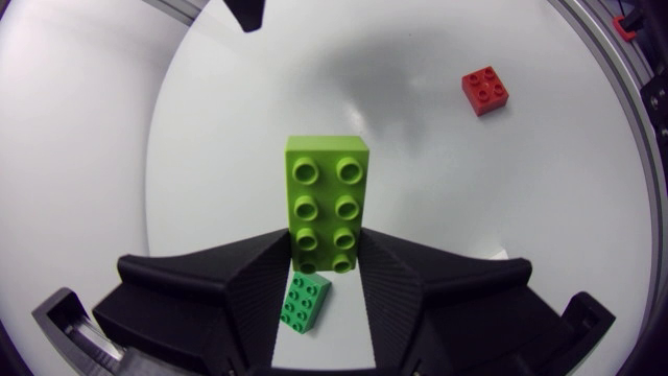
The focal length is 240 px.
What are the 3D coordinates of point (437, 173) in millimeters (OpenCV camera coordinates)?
(95, 3, 179)

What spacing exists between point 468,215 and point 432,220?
3.0 centimetres

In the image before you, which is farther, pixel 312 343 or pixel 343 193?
pixel 312 343

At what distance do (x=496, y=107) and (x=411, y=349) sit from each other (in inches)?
7.60

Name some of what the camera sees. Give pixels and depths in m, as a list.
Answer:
- darker green brick (304, 303): 0.198 m

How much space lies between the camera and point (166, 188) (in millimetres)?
421

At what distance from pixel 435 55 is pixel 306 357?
0.345 meters

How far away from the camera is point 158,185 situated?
0.452m

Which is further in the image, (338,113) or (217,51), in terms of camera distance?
(217,51)

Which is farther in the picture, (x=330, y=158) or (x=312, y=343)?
(x=312, y=343)

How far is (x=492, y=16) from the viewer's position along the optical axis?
0.163 meters

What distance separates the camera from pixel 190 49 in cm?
50.8

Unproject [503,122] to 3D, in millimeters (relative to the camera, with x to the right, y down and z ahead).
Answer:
(152, -40, 154)

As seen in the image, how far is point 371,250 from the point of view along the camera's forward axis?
86 mm

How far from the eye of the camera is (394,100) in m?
0.209

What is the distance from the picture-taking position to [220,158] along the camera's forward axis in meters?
0.327

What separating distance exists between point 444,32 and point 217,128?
33.8 cm

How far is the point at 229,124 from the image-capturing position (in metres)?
0.331
